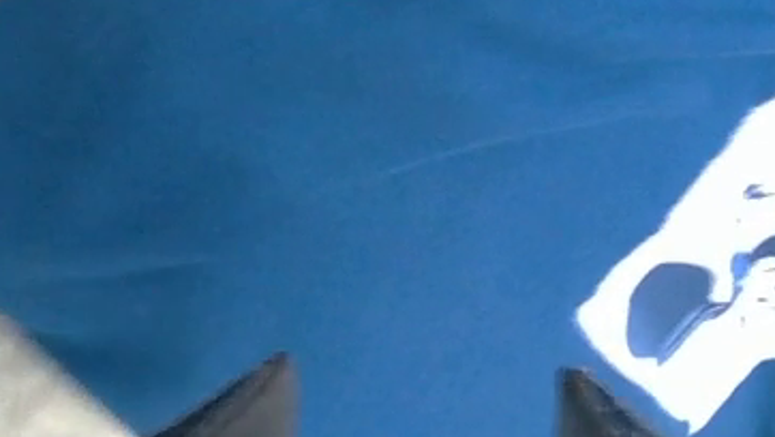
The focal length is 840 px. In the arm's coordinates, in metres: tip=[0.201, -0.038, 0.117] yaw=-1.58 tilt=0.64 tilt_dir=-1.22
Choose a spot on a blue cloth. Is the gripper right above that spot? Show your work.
Blue cloth: pixel (495, 73)
Going straight down, the gripper lands at: (202, 137)
Offset right in the picture ≈ 0.094 m
Offset up in the picture ≈ -0.005 m, after correcting for the viewing angle (in raw pixels, the point is above the landing spot)
Picture right, in the arm's axes = (cos(yaw), sin(yaw)) = (cos(-1.58), sin(-1.58)) = (-0.009, -1.000)
Picture up, in the arm's axes = (-sin(yaw), cos(yaw)) = (1.000, -0.009)
Move = offset right * picture right + offset up * picture up = 0.094 * (-0.009, -1.000) + (-0.005) * (1.000, -0.009) = (-0.006, -0.094) m
Target = tip + move = (0.201, -0.038) + (-0.006, -0.094) = (0.195, -0.132) m
Distance to move = sqrt((-0.006)^2 + (-0.094)^2) = 0.094 m
Lined up (within 0.02 m)? 0.094 >= 0.02, so no
